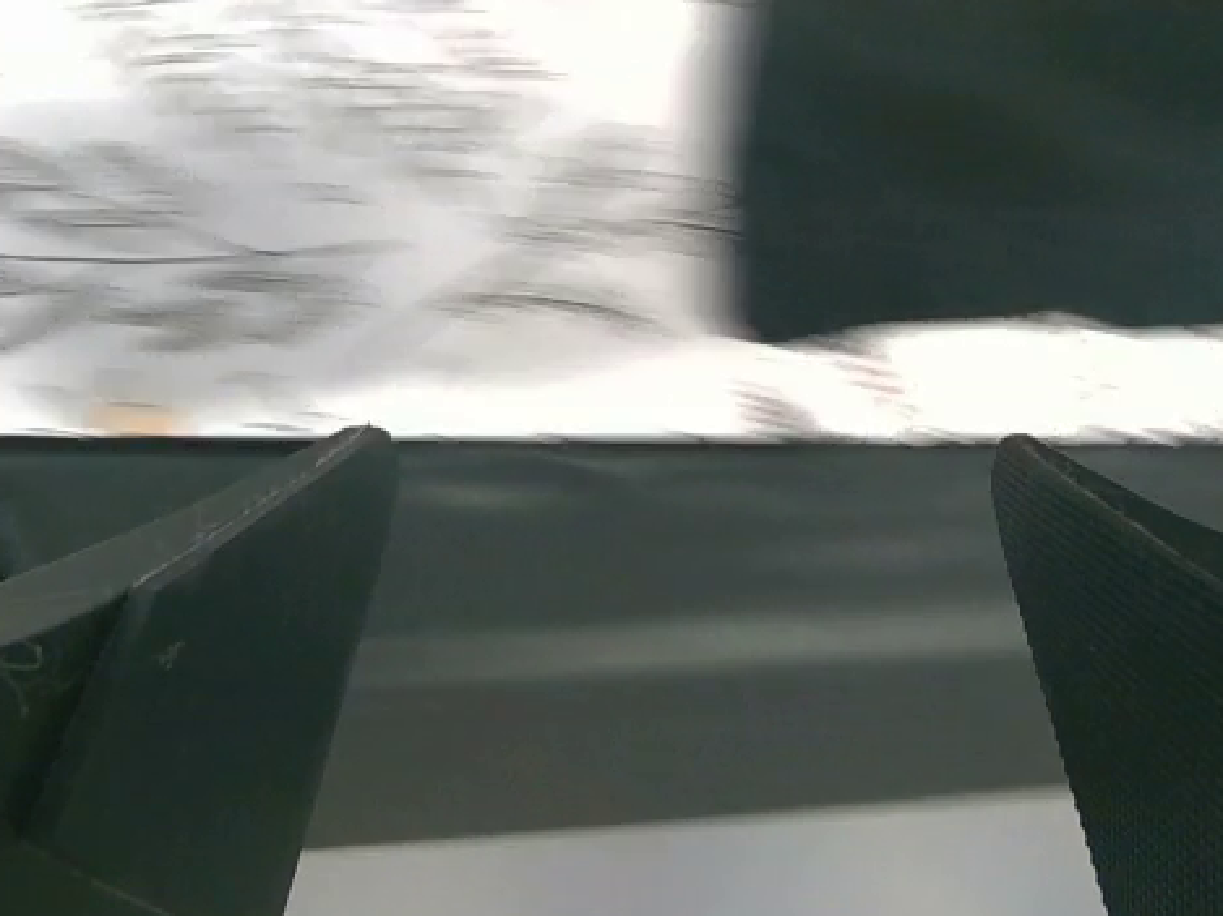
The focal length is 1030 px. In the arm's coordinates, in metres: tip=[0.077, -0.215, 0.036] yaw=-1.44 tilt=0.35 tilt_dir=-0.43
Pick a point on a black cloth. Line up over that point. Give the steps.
Black cloth: at (1151, 24)
Spot straight below the gripper: (656, 353)
Error right in the image ≈ 0.070 m
Error up in the image ≈ 0.054 m
Image right, in the arm's axes = (cos(yaw), sin(yaw)) = (cos(-1.44), sin(-1.44)) = (0.130, -0.991)
Image up, in the arm's axes = (-sin(yaw), cos(yaw)) = (0.991, 0.130)
Move = error right × image right + error up × image up = 0.070 × (0.130, -0.991) + 0.054 × (0.991, 0.130) = (0.063, -0.062) m
Target = tip + move = (0.077, -0.215) + (0.063, -0.062) = (0.140, -0.277) m
Length of the move = √(0.063² + (-0.062)²) = 0.088 m
Already lined up (within 0.02 m)? 0.088 ≥ 0.02, so no
